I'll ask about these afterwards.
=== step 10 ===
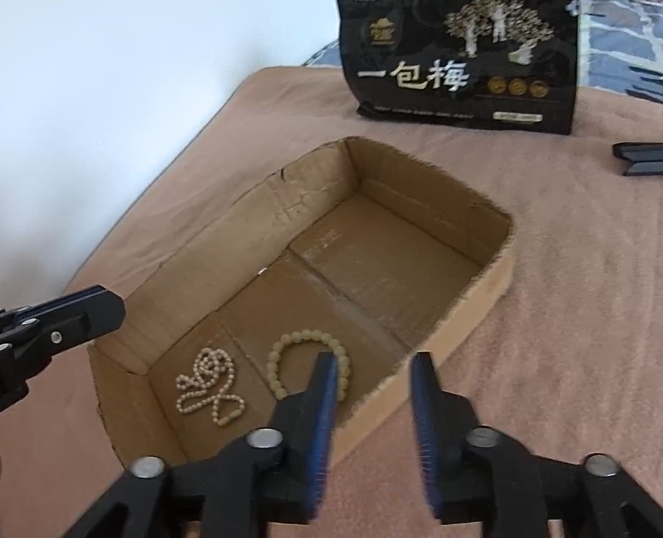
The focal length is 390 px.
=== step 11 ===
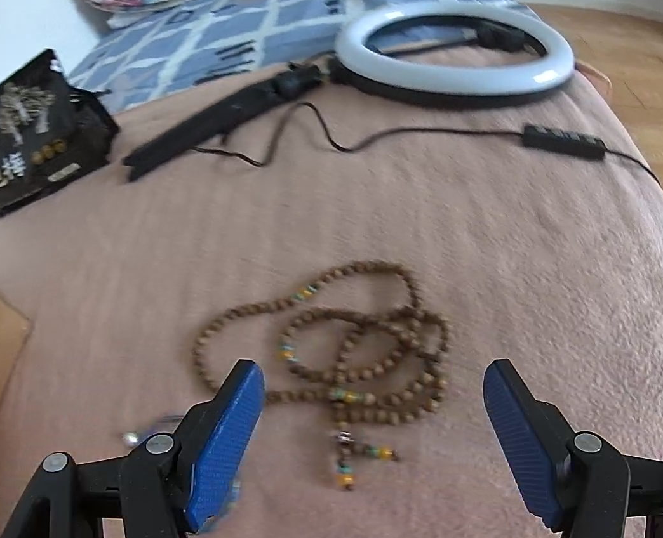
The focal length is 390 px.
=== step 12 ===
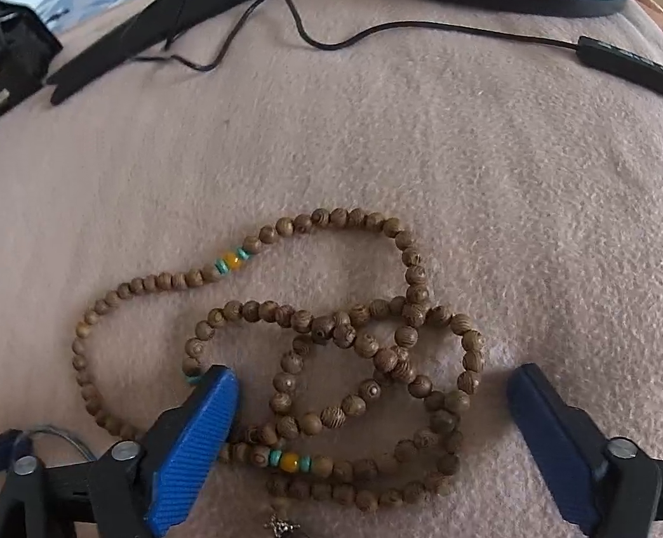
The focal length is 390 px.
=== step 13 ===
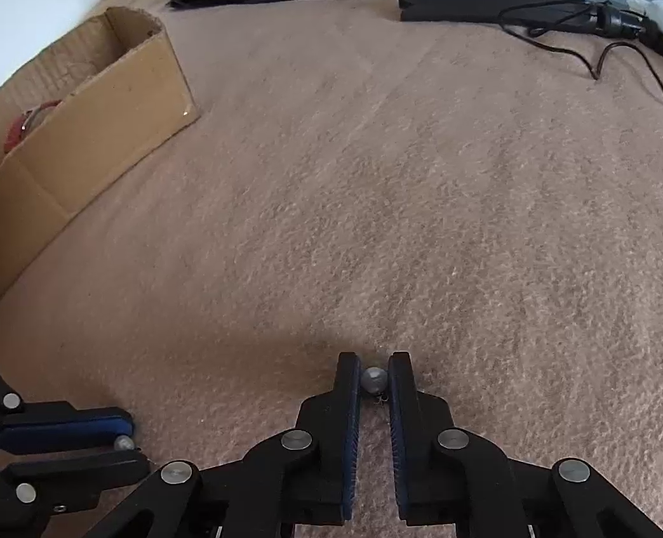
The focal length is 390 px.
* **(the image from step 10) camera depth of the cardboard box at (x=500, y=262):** 0.189 m
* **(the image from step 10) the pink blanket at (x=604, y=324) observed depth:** 0.203 m
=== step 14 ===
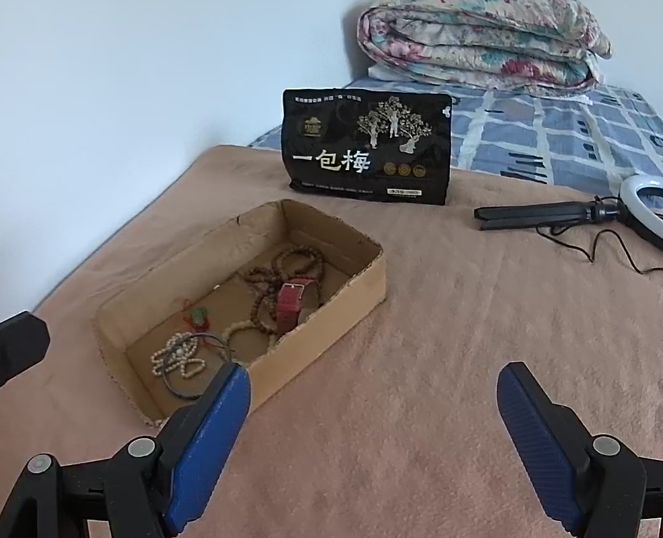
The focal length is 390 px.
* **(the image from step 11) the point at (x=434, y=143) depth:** 0.281 m
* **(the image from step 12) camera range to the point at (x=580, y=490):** 0.058 m
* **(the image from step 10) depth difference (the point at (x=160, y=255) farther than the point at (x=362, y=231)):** 0.068 m
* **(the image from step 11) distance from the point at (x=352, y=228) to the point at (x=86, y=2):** 1.135 m
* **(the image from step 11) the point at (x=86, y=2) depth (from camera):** 0.747 m
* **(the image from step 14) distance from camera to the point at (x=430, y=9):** 0.885 m
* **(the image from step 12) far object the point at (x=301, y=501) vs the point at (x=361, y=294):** The point at (x=361, y=294)
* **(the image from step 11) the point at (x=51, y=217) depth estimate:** 0.352 m
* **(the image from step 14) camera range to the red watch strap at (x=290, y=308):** 0.319 m
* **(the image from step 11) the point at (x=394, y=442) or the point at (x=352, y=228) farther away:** The point at (x=352, y=228)
